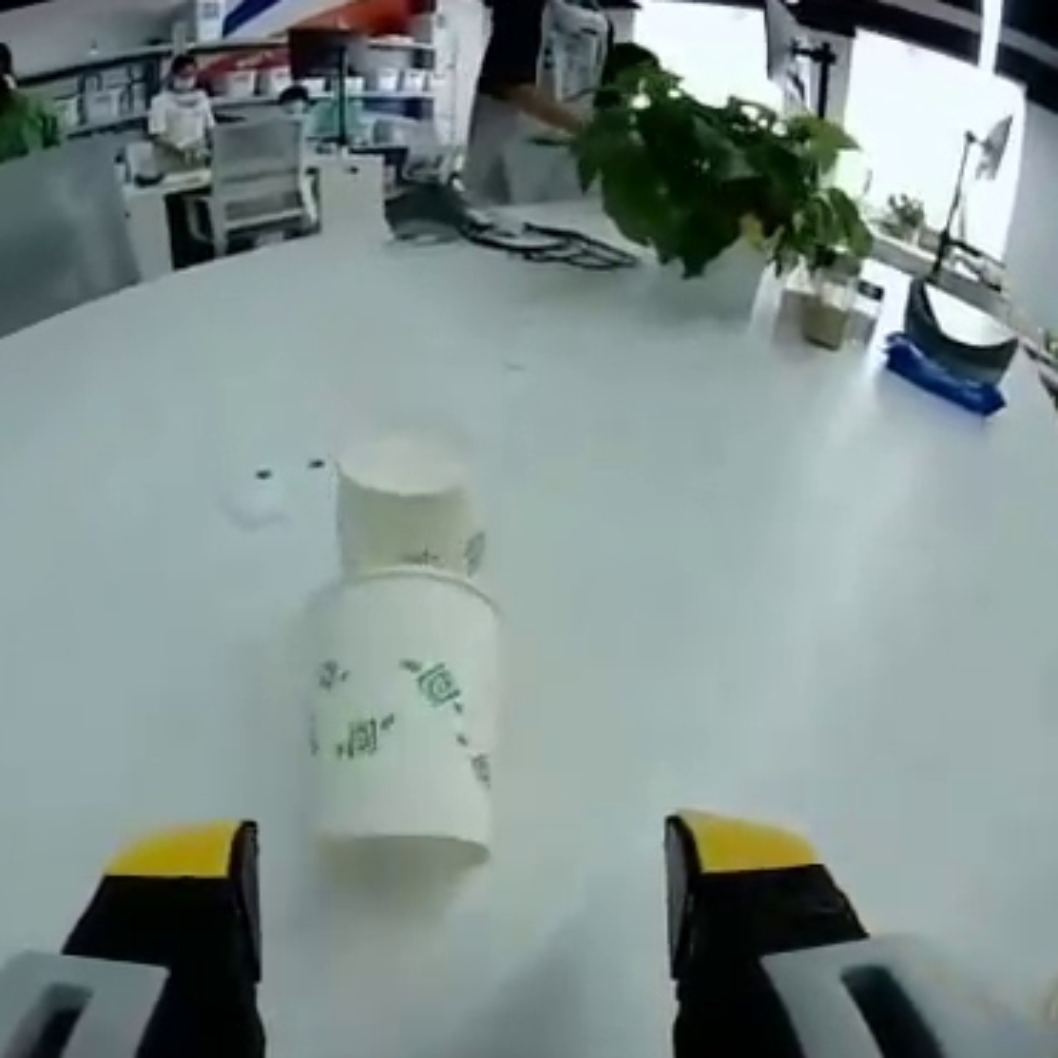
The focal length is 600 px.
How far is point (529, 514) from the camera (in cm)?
33.4
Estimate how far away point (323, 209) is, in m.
2.595
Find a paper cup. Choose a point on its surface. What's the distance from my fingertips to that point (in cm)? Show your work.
Where the fingertips would meet: pixel (447, 772), depth ≈ 12.4 cm
Paper cup: pixel (403, 674), depth ≈ 17.1 cm
Forward = object depth − fingertip depth = 17.1 − 12.4 = 4.7 cm
Right of the fingertips ≈ -1.4 cm
Down from the fingertips ≈ -1.2 cm
Total distance = √(forward² + right² + down²) = √(4.7² + (-1.4)² + (-1.2)²) = 5.0 cm
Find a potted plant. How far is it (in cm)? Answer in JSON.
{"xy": [702, 181], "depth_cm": 51.8}
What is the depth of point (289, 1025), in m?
0.136
